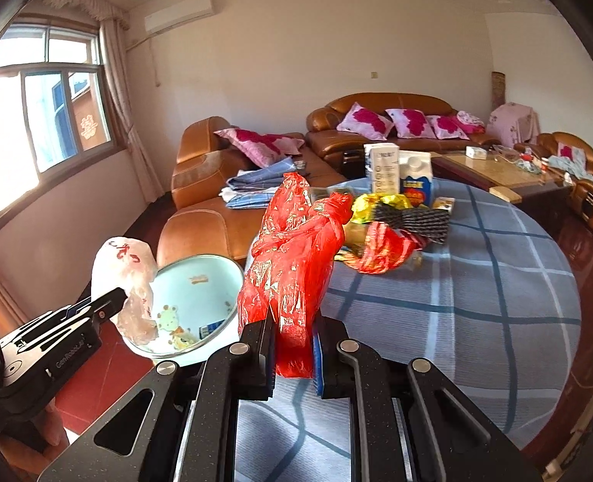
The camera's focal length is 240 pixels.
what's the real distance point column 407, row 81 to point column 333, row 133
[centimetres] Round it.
It comes to 155 cm.
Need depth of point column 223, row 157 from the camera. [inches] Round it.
The camera is 52 in from point column 223, row 157.
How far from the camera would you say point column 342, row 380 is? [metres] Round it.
The camera is 0.07 m from point column 342, row 380.
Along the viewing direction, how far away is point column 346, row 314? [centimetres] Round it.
It's roughly 25 cm from the lens.
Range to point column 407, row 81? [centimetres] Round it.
It's 231 cm away.
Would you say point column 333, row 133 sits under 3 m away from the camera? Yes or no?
Yes
